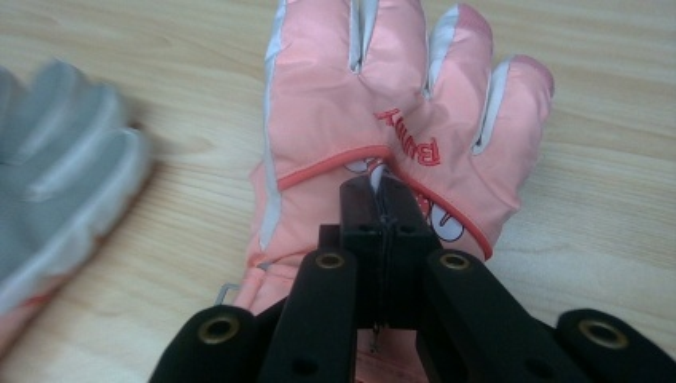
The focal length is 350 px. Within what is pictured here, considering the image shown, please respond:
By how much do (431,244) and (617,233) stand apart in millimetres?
127

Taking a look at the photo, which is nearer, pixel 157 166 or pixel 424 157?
pixel 424 157

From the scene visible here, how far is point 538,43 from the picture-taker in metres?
0.20

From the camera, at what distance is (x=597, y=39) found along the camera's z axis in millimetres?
195

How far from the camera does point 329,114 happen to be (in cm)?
11.5

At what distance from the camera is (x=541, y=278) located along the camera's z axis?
14.6 cm

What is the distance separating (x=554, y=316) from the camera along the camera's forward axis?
0.459ft

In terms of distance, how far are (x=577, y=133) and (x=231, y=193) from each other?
17.7 cm

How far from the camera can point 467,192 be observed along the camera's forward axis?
112 millimetres

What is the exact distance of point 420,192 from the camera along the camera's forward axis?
0.364 feet

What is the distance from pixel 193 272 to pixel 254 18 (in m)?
0.17

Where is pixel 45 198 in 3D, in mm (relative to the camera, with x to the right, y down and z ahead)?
(-133, 3, 157)

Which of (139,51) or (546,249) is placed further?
(139,51)

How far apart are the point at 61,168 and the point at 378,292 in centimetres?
16.8

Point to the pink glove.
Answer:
[375,104]

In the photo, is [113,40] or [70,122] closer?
[70,122]

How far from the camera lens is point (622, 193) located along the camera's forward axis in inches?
6.20

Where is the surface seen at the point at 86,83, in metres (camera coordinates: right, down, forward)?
(-0.139, -0.059, 0.190)
